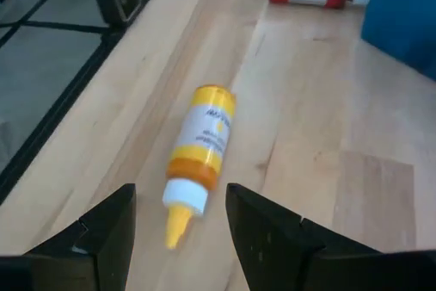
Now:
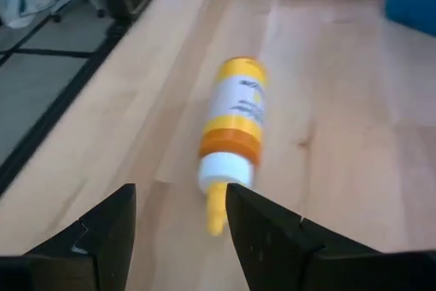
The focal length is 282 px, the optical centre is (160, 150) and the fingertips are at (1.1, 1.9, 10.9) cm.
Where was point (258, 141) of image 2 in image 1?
[215, 169]
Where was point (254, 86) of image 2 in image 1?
[219, 116]
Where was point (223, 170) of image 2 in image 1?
[183, 196]
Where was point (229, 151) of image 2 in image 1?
[189, 178]
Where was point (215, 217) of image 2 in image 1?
[172, 235]
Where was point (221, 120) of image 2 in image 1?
[186, 149]
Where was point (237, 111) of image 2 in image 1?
[200, 141]
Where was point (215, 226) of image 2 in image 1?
[172, 243]
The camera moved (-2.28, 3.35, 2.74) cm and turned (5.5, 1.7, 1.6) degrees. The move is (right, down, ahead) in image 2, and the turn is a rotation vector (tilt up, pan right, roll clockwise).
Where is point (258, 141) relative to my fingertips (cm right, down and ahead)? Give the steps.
Match in image 1: (215, 169)
Lens distortion: small
With the camera's turn undone = (215, 169) rotated by (-5.5, -1.7, -1.6) degrees = (208, 195)
Shift in y = 195 - 141 = 54 px
Pixels from centre = 195 - 150 = 45 px
Depth = (focal length × move down - pixels from centre × move ahead) / shift = (282 × 3.35 - 45 × 2.74) / 54 = (944.7 - 123.3) / 54 = 821.4 / 54 = 15.2 cm
Right of the camera = (x - centre x) × depth / focal length = (258 - 160) × 15.2 / 282 = 5.3 cm
Down from the camera = (y - centre y) × depth / focal length = (141 - 150) × 15.2 / 282 = -0.5 cm
Offset = (right, down, depth) - fingertips = (5.3, -0.5, 15.2) - (1.1, 1.9, 10.9) = (4.2, -2.4, 4.3) cm
Between the fingers? no
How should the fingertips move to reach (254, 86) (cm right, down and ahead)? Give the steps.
Match in image 1: (219, 116)
Lens distortion: small
With the camera's turn undone = (219, 116) rotated by (-5.5, -1.7, -1.6) degrees = (209, 142)
Shift in y = 142 - 86 = 56 px
Pixels from centre = 142 - 150 = -8 px
Depth = (focal length × move down - pixels from centre × move ahead) / shift = (282 × 3.35 - (-8) × 2.74) / 56 = (944.7 - (-21.92)) / 56 = 966.62 / 56 = 17.3 cm
Right of the camera = (x - centre x) × depth / focal length = (254 - 160) × 17.3 / 282 = 5.8 cm
Down from the camera = (y - centre y) × depth / focal length = (86 - 150) × 17.3 / 282 = -3.9 cm
Offset = (right, down, depth) - fingertips = (5.8, -3.9, 17.3) - (1.1, 1.9, 10.9) = (4.7, -5.8, 6.4) cm
Between the fingers? no
